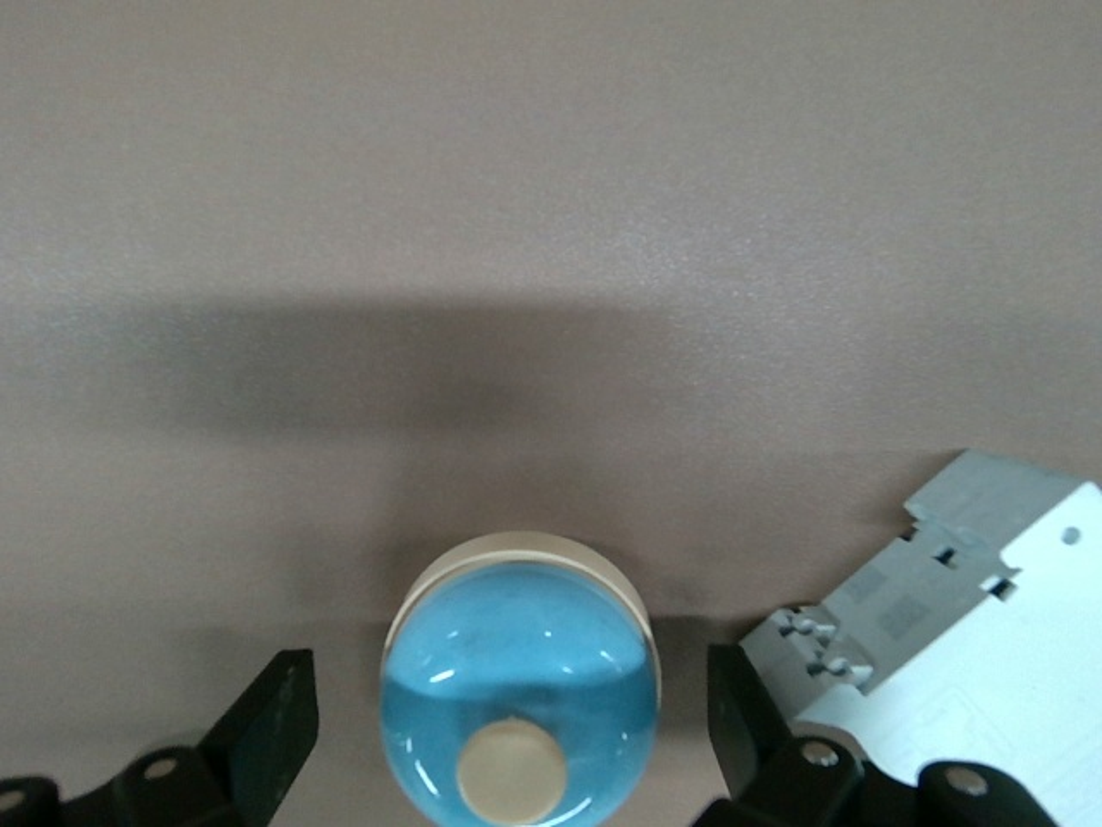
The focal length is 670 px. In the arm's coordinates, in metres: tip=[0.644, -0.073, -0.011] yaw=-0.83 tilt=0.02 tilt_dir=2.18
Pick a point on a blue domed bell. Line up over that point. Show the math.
Blue domed bell: pixel (519, 691)
Going straight down, the gripper lands at: (511, 658)
Gap right in the image: about 0.005 m
Gap up in the image: about 0.013 m (as if seen from straight overhead; perspective puts the point's pixel below the landing spot)
Image right, in the arm's axes = (cos(yaw), sin(yaw)) = (cos(-0.83), sin(-0.83)) = (0.675, -0.738)
Image up, in the arm's axes = (-sin(yaw), cos(yaw)) = (0.738, 0.675)
Move = gap right * image right + gap up * image up = 0.005 * (0.675, -0.738) + 0.013 * (0.738, 0.675) = (0.013, 0.005) m
New position = tip + move = (0.644, -0.073) + (0.013, 0.005) = (0.657, -0.068) m
Length of the move = sqrt(0.013^2 + 0.005^2) = 0.014 m
Lined up to begin with (within 0.02 m)? 0.014 < 0.02, so yes
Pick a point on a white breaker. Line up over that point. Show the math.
White breaker: pixel (965, 622)
Going straight down, the gripper lands at: (511, 658)
Gap right in the image: about 0.086 m
Gap up in the image: about 0.026 m
Image right, in the arm's axes = (cos(yaw), sin(yaw)) = (cos(-0.83), sin(-0.83)) = (0.675, -0.738)
Image up, in the arm's axes = (-sin(yaw), cos(yaw)) = (0.738, 0.675)
Move = gap right * image right + gap up * image up = 0.086 * (0.675, -0.738) + 0.026 * (0.738, 0.675) = (0.077, -0.046) m
New position = tip + move = (0.644, -0.073) + (0.077, -0.046) = (0.721, -0.119) m
Length of the move = sqrt(0.077^2 + (-0.046)^2) = 0.090 m
Lined up to begin with (within 0.02 m)? 0.090 >= 0.02, so no
